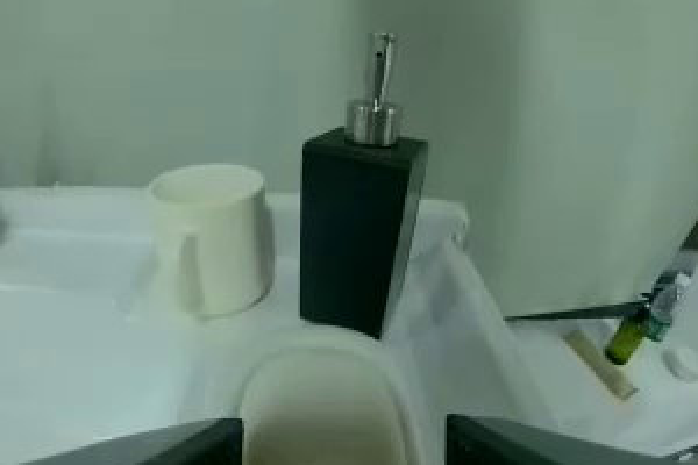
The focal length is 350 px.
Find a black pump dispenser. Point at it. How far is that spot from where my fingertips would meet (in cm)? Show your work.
Where the fingertips would meet: at (377, 414), depth ≈ 11.0 cm
Black pump dispenser: at (361, 233), depth ≈ 21.1 cm
Ahead = object depth − fingertip depth = 21.1 − 11.0 = 10.1 cm
Right of the fingertips ≈ -0.3 cm
Down from the fingertips ≈ -6.5 cm
Straight-line distance = √(ahead² + right² + down²) = √(10.1² + (-0.3)² + (-6.5)²) = 12.0 cm
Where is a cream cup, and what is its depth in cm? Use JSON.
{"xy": [212, 238], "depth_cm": 23.0}
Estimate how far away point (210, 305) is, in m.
0.254
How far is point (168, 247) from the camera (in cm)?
22.6
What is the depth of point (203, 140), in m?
0.489
